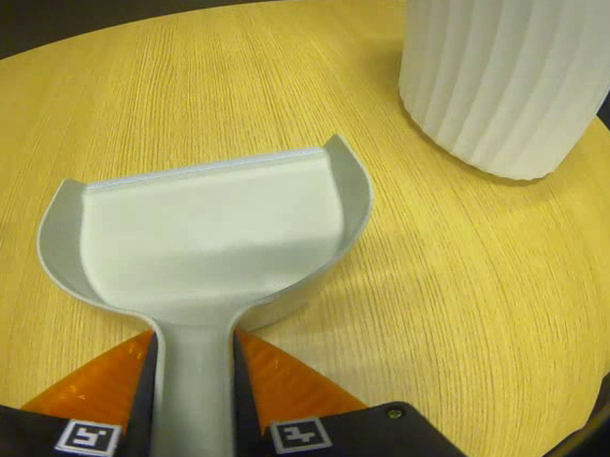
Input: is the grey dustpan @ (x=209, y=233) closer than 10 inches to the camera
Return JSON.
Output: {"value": true}
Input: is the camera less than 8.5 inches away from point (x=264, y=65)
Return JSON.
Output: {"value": false}
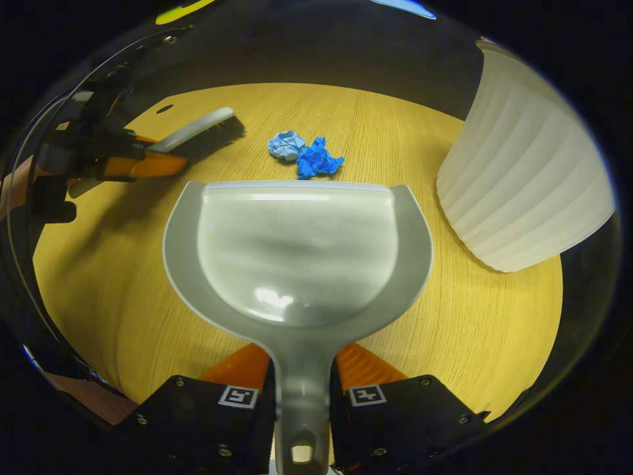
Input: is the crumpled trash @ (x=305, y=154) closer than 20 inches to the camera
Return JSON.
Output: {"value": true}
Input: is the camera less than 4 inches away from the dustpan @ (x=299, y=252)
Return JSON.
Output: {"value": false}
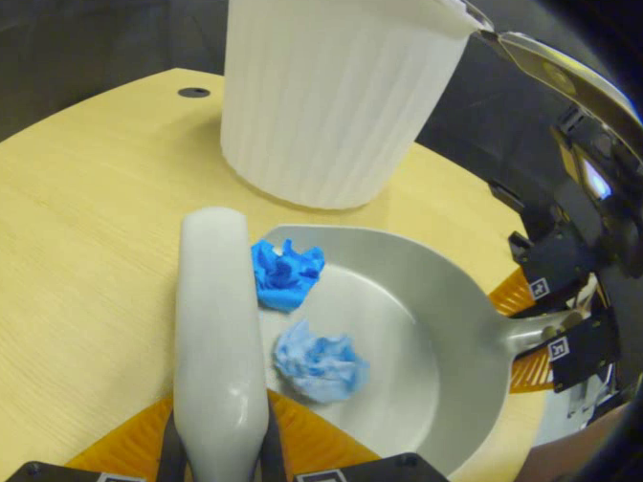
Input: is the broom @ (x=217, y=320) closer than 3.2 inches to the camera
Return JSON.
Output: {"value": false}
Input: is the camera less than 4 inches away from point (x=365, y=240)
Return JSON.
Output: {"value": false}
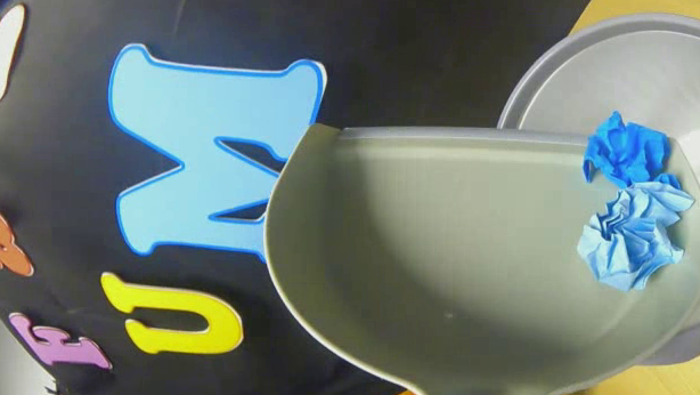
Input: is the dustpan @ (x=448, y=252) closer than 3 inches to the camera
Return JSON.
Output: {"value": false}
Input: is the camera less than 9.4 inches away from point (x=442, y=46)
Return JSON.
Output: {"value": false}
